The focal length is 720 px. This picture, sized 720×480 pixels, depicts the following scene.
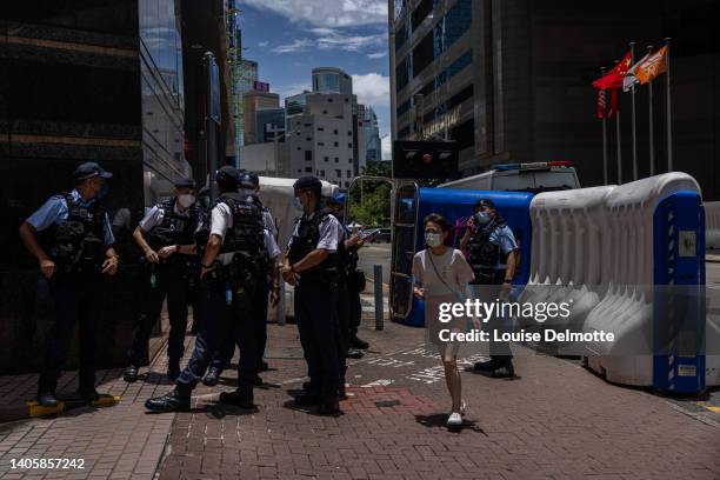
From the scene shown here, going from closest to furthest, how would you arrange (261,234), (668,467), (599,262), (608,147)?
(668,467), (261,234), (599,262), (608,147)

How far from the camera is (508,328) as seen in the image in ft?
27.7

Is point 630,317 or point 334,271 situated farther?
point 630,317

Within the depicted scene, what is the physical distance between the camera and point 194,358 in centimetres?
533

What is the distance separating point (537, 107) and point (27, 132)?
1651 inches

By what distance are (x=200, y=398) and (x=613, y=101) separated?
32.2 m

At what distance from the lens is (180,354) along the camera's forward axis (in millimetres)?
6676

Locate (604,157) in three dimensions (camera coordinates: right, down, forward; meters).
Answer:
(14.58, -4.95, 43.19)

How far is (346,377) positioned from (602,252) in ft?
11.5

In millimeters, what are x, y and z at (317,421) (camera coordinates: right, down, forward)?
(-331, 1400, 5570)

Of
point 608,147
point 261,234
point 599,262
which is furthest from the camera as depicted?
point 608,147

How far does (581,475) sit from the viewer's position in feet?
15.0

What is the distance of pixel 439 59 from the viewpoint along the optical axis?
61656mm

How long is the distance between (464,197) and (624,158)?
37568 mm

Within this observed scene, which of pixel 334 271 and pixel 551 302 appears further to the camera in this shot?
pixel 551 302

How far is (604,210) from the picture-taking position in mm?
8641

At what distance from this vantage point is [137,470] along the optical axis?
13.5ft

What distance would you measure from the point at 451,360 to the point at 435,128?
196ft

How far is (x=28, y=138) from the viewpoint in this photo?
271 inches

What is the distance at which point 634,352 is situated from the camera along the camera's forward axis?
23.3ft

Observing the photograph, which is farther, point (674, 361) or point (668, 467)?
point (674, 361)

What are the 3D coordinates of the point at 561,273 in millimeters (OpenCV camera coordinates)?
(2806, 466, 10055)

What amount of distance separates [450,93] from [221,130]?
25435mm
